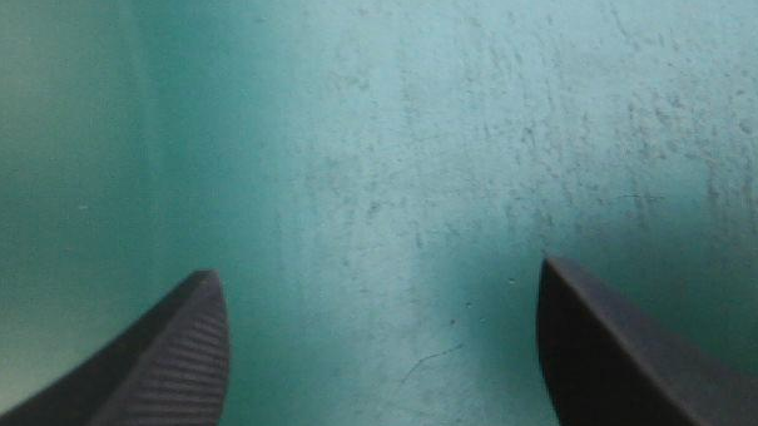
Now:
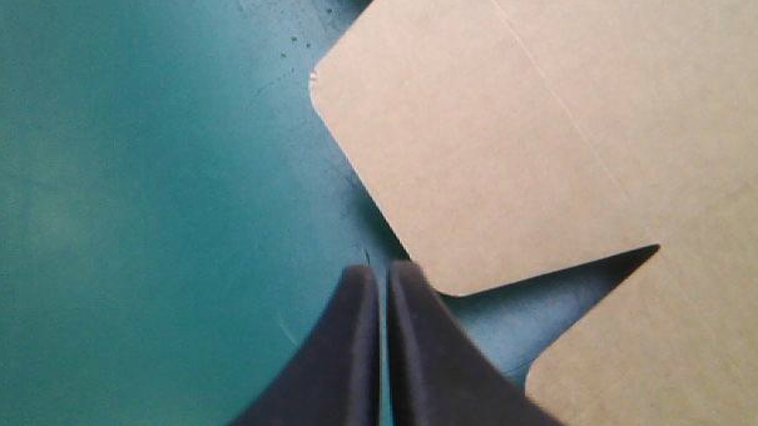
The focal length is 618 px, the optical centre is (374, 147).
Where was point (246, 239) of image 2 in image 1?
out of view
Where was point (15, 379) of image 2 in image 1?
out of view
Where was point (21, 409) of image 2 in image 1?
out of view
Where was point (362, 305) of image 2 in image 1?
on the gripper
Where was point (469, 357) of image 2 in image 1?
on the gripper
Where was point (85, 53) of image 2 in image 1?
[245, 248]
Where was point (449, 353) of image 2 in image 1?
on the gripper
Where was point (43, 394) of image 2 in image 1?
out of view
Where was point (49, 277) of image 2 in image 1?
out of view
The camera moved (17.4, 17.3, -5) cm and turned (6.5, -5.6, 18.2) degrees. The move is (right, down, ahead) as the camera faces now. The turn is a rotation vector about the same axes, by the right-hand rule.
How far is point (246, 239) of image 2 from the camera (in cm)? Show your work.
In image 1: out of view, so can't triangulate
Depth ~ 34.0 cm
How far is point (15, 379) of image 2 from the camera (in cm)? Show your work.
In image 1: out of view, so can't triangulate
Depth ~ 32.1 cm
